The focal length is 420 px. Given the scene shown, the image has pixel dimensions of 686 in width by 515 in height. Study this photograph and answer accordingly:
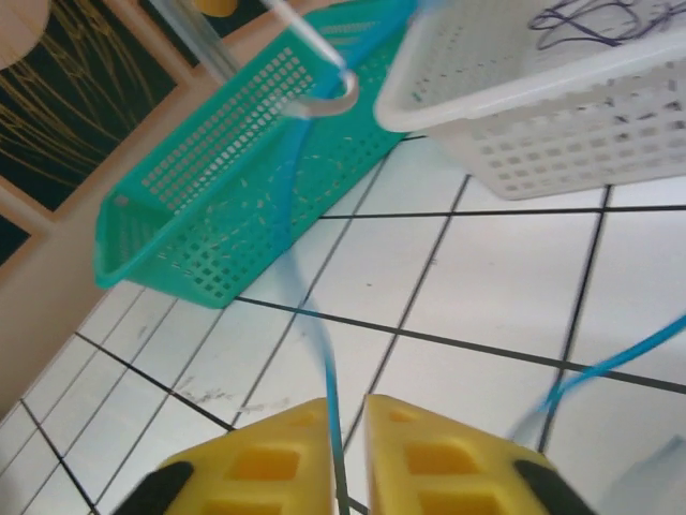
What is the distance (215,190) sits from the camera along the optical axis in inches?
12.68

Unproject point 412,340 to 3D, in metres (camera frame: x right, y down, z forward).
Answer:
(0.043, 0.049, 0.262)

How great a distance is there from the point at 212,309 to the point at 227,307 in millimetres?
23

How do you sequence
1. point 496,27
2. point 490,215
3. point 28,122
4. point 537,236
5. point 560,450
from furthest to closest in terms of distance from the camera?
1. point 28,122
2. point 496,27
3. point 490,215
4. point 537,236
5. point 560,450

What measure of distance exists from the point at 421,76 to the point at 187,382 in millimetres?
306

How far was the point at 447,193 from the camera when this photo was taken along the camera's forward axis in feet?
1.083

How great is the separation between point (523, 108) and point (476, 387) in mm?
141

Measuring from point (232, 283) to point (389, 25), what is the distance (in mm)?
254

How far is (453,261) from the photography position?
0.930 feet

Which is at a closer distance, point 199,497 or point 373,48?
point 199,497

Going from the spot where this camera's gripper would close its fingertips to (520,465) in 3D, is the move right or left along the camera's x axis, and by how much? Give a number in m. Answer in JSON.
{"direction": "right", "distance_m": 0.024}

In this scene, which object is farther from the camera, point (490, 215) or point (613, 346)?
point (490, 215)

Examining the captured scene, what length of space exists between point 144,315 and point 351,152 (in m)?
0.310

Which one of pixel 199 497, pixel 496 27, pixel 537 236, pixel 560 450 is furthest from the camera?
pixel 496 27

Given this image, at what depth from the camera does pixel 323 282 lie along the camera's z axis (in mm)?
347

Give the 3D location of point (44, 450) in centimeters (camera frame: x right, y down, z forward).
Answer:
(-30.5, 19.2, 42.9)

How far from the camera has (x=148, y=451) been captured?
336 millimetres

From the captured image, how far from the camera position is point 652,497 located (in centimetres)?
15.7

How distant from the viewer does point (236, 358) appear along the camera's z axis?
0.348 metres

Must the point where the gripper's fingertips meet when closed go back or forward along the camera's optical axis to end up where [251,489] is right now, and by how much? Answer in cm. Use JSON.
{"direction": "back", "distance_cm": 3.5}

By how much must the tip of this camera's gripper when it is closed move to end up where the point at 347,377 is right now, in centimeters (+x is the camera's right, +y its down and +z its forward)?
(0.1, 4.0, 18.0)

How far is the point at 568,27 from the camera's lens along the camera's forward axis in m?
0.367

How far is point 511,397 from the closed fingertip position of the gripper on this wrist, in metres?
0.144

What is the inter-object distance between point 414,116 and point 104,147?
2.068 ft

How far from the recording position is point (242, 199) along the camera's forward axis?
13.58 inches

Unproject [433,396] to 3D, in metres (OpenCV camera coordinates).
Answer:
(0.050, 0.074, 0.232)

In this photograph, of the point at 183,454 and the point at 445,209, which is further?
the point at 445,209
